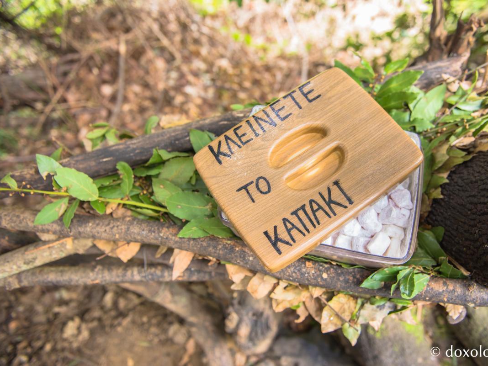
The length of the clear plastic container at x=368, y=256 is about 181 mm.
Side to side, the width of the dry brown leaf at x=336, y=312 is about 30 mm.
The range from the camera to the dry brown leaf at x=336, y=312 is 436 mm.
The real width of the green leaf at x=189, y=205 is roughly 31 mm.
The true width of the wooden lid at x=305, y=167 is 179 mm.
